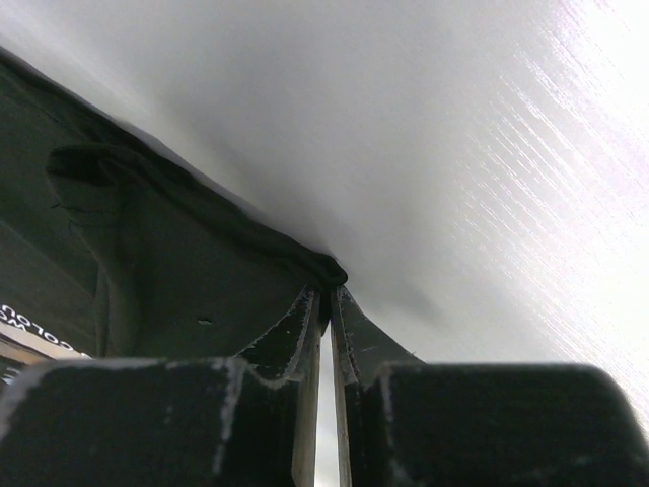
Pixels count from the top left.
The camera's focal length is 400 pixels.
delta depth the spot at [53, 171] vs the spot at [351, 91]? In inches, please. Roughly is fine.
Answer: 1
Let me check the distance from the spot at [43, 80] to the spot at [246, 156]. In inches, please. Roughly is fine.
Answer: 3
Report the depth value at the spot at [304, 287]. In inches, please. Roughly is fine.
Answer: 6
